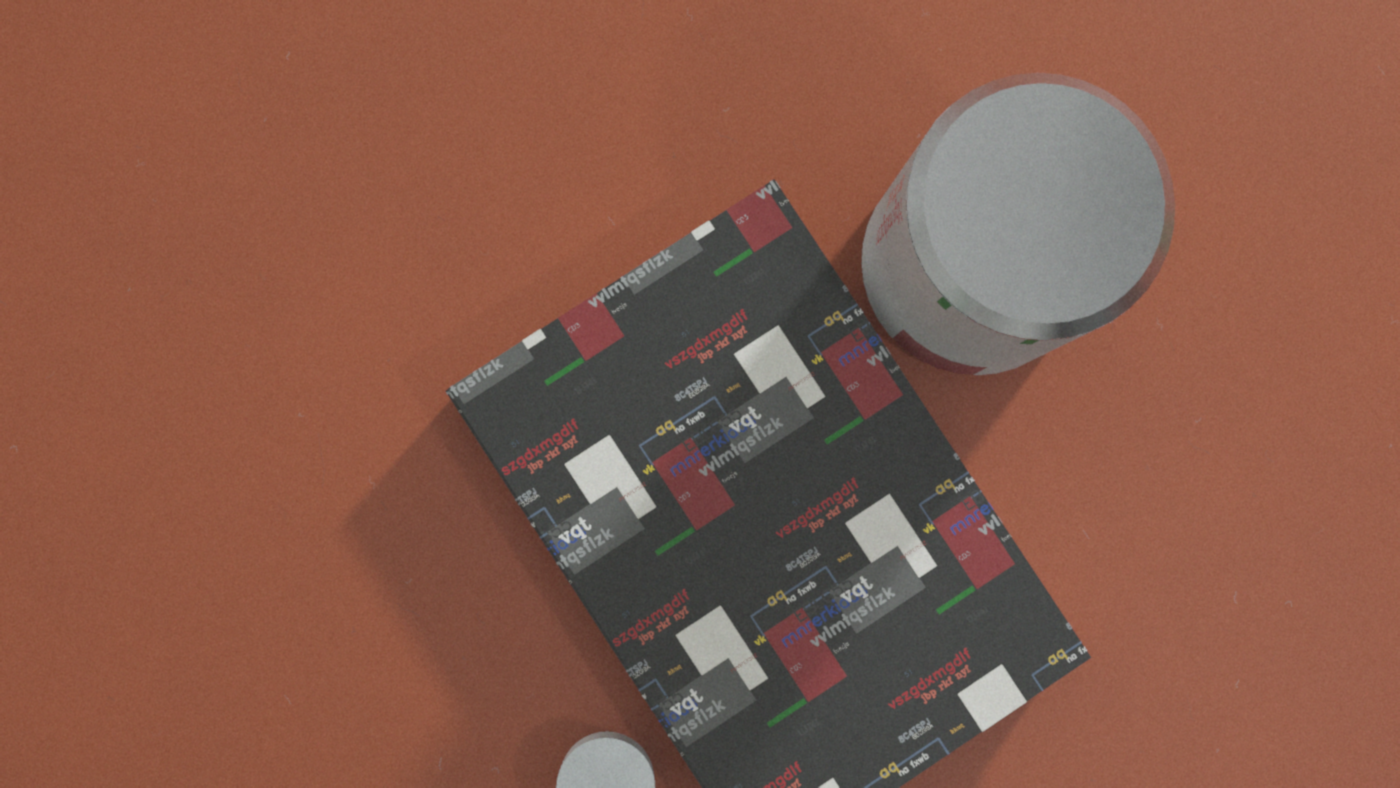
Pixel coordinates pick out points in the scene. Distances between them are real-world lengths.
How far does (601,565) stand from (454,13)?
0.624 feet

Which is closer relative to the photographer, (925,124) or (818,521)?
(818,521)

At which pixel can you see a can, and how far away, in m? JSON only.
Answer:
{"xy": [1018, 225], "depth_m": 0.504}

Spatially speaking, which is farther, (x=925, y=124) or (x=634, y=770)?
(x=925, y=124)

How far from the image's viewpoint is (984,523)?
58.2 centimetres

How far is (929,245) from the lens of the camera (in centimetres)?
50.3

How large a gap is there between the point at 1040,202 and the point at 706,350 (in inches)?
4.96

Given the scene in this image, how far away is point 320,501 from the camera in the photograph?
60.0cm

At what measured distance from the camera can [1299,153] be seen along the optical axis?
621mm

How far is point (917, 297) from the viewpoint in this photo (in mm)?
534

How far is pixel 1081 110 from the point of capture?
507mm

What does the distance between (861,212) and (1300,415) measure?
0.524 ft

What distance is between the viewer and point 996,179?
504 mm

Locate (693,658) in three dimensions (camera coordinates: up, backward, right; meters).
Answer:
(-0.082, -0.575, -0.002)

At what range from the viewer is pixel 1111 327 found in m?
0.614

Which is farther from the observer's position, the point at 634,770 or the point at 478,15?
the point at 478,15

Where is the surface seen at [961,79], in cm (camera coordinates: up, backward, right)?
(10.5, -61.9, 8.7)

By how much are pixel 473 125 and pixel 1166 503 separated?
259mm
